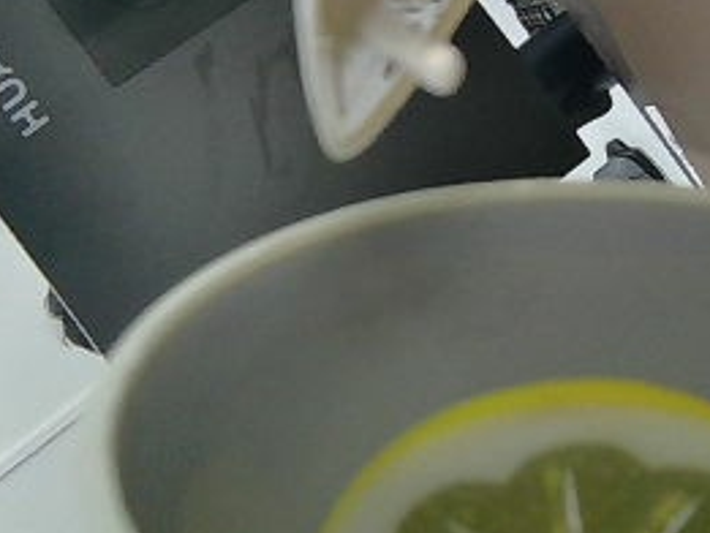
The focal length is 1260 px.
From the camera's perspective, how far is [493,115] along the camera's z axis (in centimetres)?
79.6

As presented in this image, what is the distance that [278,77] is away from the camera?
78.2cm

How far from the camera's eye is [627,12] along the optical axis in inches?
26.67

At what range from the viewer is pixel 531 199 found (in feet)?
0.456

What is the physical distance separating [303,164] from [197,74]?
3.37 inches

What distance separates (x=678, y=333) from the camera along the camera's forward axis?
141mm

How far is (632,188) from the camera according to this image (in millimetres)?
138

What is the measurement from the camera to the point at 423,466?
146mm

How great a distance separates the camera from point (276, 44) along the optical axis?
784 millimetres

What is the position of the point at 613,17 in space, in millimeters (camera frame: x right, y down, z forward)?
(147, -141, 699)

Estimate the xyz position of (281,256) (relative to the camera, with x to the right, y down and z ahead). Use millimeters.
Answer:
(-8, -1, 136)

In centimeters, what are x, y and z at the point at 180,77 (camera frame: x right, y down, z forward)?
(-10.7, -11.6, 77.8)

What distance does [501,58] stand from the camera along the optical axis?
79.8cm

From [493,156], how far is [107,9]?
257 mm
